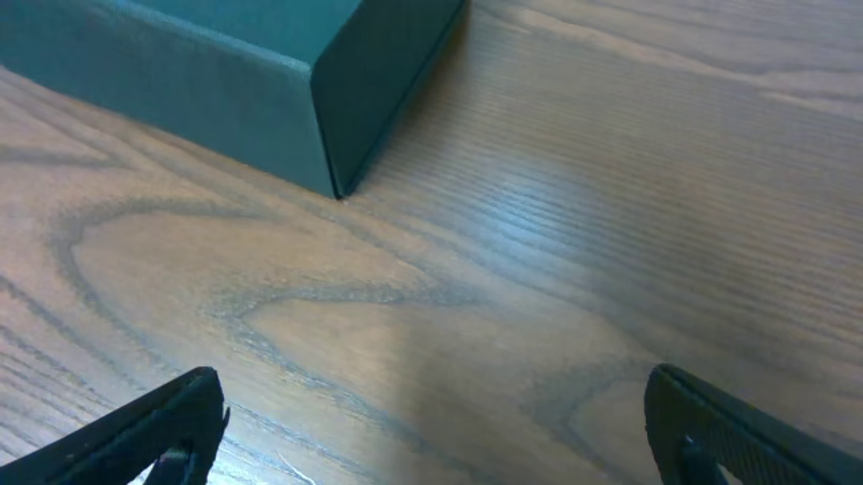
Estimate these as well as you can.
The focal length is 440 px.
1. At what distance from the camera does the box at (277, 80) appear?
15.0 centimetres.
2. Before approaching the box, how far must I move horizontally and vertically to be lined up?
Left by 5.2 centimetres, then up by 5.9 centimetres.
